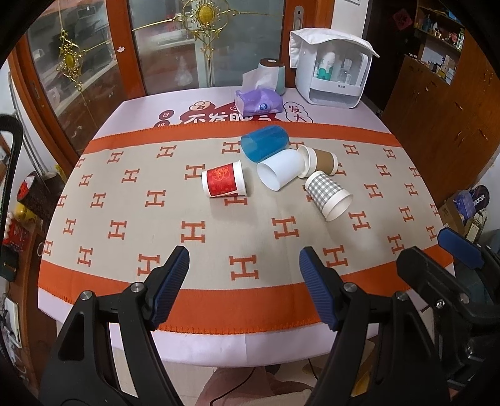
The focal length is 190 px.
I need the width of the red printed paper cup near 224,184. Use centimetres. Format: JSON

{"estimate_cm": 8.1}

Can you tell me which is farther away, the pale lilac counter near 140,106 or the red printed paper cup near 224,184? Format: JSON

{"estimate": "pale lilac counter"}

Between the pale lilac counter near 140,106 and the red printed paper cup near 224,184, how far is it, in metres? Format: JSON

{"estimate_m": 0.621}

